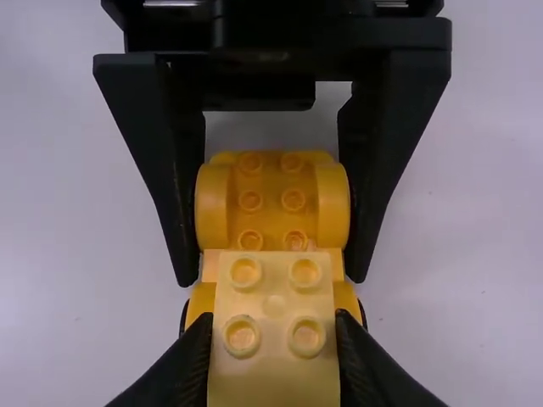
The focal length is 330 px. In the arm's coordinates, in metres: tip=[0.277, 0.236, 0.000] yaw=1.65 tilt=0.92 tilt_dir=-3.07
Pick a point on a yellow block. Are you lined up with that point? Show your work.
Yellow block: pixel (274, 354)
Where the gripper would land if it went straight down: (275, 329)
Gap right in the image ~ -0.001 m
Gap up in the image ~ -0.007 m
Image right, in the arm's axes = (cos(yaw), sin(yaw)) = (cos(1.65), sin(1.65)) = (-0.079, 0.997)
Image up, in the arm's axes = (-sin(yaw), cos(yaw)) = (-0.997, -0.079)
Move = gap right * image right + gap up * image up = -0.001 * (-0.079, 0.997) + (-0.007) * (-0.997, -0.079) = (0.007, 0.000) m
Target = tip + move = (0.277, 0.236) + (0.007, 0.000) = (0.284, 0.236) m
Length of the move = sqrt(0.007**2 + 0.000**2) = 0.007 m
Lined up (within 0.02 m)? 0.007 < 0.02, so yes
